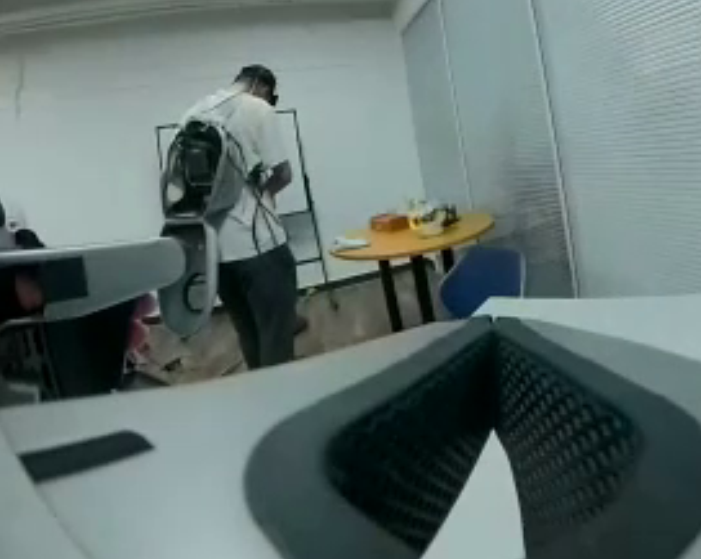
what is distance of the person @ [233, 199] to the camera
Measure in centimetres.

178.9 centimetres from the camera.

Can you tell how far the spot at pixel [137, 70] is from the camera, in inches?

I'd say 143.7 inches.

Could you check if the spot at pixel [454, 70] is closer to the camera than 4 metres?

Yes

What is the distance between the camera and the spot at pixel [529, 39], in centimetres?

That's 147.2 centimetres.

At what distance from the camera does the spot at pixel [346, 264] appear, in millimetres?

Somewhere near 4290 millimetres.

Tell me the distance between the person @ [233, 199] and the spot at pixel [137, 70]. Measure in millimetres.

I get 3001 millimetres.

